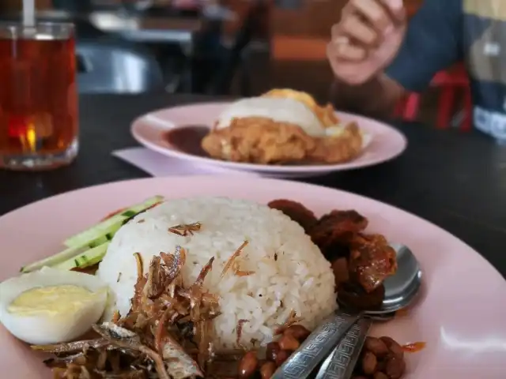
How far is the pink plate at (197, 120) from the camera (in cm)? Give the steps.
Endpoints: (130, 128), (405, 149)
True size ≈ 23.4 cm
Apparent size = √((405 − 130)² + (149 − 128)²) = 276 px
Focal length ≈ 440 px
Distance = focal length × true size / apparent size = 440 × 23.4 / 276 = 37.3 cm
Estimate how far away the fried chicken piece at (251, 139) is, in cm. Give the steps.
Endpoints: (204, 136), (315, 144)
True size ≈ 8.7 cm
Apparent size = √((315 − 204)² + (144 − 136)²) = 111 px
Distance = focal length × true size / apparent size = 440 × 8.7 / 111 = 34.5 cm
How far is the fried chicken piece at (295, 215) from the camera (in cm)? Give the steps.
Endpoints: (269, 201), (310, 230)
True size ≈ 2.9 cm
Apparent size = √((310 − 269)² + (230 − 201)²) = 50 px
Distance = focal length × true size / apparent size = 440 × 2.9 / 50 = 25.5 cm
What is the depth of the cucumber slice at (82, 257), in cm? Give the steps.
Endpoints: (54, 267), (108, 242)
True size ≈ 3.0 cm
Apparent size = √((108 − 54)² + (267 − 242)²) = 60 px
Distance = focal length × true size / apparent size = 440 × 3.0 / 60 = 22.0 cm
